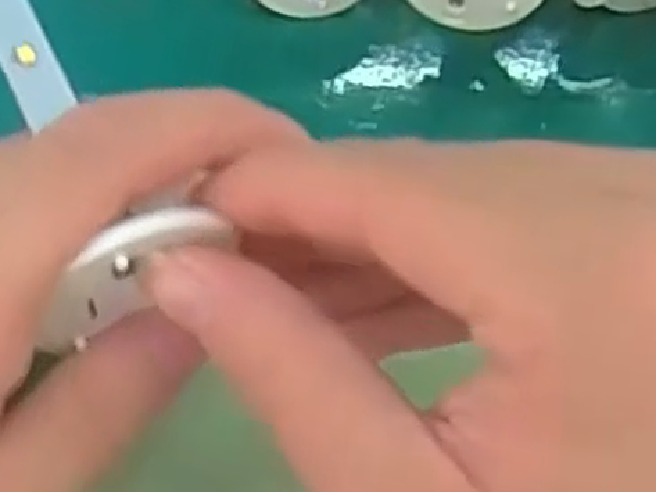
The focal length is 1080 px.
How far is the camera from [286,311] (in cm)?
16.7

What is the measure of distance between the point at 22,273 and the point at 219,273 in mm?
30

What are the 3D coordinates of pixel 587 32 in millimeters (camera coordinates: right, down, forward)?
(78, -64, 326)

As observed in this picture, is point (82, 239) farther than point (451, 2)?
No

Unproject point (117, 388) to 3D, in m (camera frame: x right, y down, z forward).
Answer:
(-0.036, 0.024, 0.184)

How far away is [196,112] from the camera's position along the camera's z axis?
0.17 m

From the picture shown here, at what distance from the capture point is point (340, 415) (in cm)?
16.2

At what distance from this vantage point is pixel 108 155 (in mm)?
165

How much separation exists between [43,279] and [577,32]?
0.21 meters

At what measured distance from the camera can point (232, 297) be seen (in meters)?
0.17

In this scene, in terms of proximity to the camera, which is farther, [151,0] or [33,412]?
[151,0]

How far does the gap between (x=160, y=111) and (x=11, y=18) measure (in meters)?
0.06

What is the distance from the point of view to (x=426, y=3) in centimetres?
26.9

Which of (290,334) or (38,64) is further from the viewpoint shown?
(38,64)

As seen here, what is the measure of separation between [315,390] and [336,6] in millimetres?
175

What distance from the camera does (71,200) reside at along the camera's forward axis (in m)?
0.16

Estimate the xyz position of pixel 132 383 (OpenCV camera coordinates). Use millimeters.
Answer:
(-34, 24, 186)

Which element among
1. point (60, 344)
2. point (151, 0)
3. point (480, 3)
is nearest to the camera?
point (60, 344)

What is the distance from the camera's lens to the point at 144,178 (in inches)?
6.71

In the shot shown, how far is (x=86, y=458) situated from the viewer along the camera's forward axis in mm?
179

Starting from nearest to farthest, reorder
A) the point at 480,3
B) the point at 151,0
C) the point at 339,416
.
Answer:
the point at 339,416 → the point at 480,3 → the point at 151,0

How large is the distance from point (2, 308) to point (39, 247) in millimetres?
10

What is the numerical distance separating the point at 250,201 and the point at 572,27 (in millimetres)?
180
